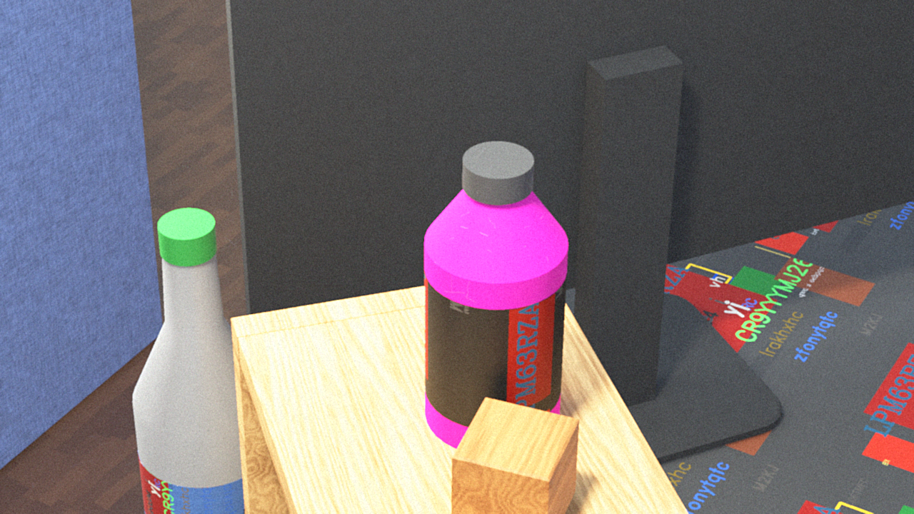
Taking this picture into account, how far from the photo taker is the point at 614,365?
132.9 centimetres

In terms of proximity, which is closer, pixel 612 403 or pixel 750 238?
pixel 612 403

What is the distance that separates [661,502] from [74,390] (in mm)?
1946

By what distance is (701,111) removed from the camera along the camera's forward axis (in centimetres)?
127.4

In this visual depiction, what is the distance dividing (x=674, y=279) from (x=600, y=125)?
12.42 inches

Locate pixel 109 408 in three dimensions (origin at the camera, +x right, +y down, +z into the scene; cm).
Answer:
(-48.5, 21.2, 269.9)

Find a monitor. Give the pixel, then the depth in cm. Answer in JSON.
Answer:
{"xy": [606, 138], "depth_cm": 121.7}

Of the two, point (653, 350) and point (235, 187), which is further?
point (235, 187)

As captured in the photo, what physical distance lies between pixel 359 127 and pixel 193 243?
7.50 inches

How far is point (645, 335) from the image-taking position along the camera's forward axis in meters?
1.326

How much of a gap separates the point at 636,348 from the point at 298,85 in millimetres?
334

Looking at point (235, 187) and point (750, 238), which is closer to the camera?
point (750, 238)

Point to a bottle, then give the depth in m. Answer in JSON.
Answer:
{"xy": [190, 383], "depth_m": 1.047}

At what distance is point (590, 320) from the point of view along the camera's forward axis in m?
1.299

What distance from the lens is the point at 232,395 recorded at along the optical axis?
1056 mm

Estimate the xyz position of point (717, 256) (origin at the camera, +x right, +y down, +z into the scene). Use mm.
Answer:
(206, 0, 1528)

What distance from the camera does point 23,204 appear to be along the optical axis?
2461 millimetres

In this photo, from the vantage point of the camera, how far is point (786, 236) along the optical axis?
1552 mm

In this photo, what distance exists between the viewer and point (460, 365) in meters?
0.840
